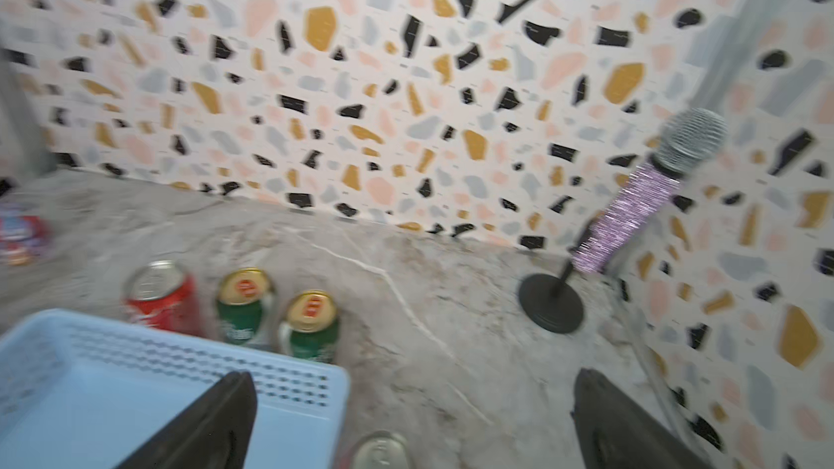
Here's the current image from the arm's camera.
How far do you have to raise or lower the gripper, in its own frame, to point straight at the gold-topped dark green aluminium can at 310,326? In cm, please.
17.9 down
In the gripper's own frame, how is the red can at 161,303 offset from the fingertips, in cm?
26.8 left / 16.3 down / 20.4 forward
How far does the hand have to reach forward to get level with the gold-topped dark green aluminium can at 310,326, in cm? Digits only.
19.2
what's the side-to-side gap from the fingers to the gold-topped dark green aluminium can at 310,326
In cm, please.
11.0 left
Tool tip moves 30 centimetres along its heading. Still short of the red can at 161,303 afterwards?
no
